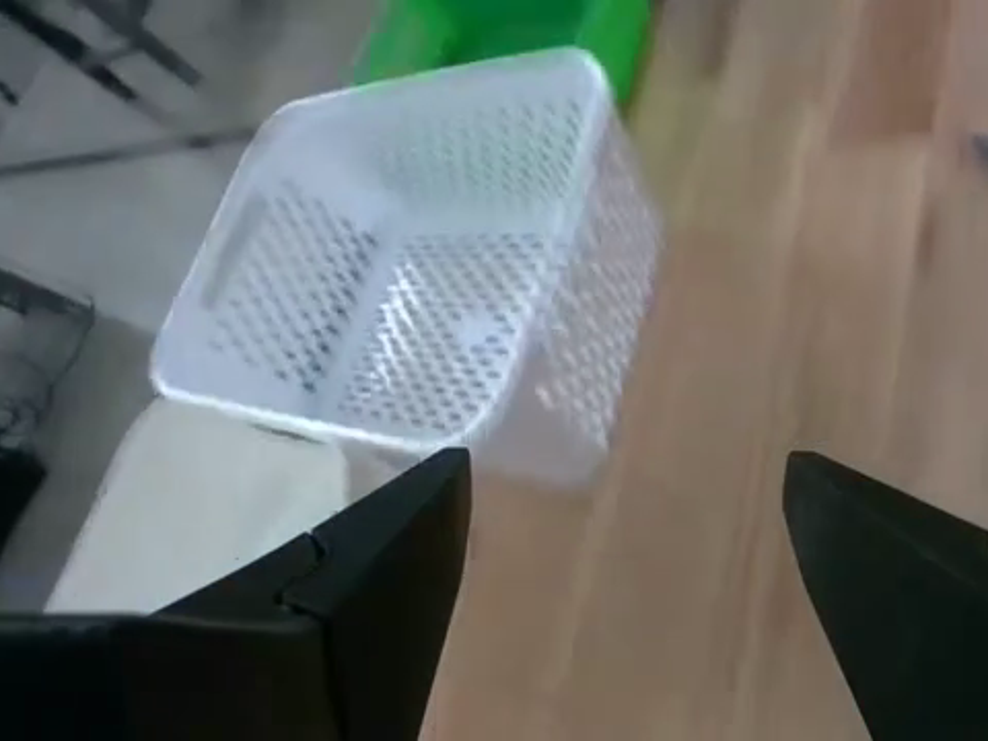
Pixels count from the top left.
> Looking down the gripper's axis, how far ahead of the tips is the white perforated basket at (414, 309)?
22.9 cm
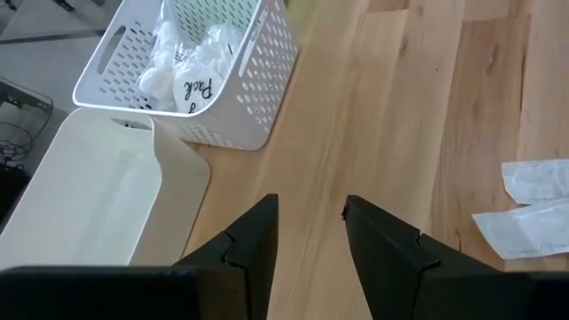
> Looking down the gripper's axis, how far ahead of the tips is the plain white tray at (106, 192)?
19.0 cm
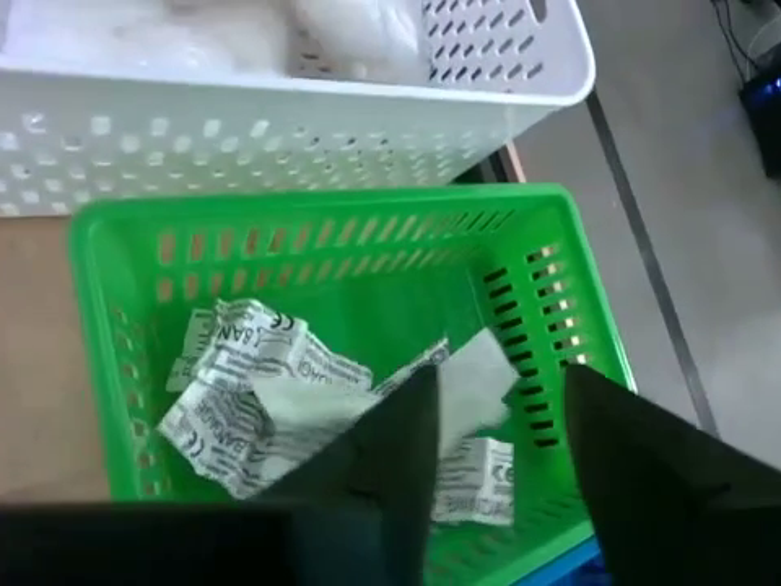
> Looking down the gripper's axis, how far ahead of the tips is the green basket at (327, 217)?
4.9 cm
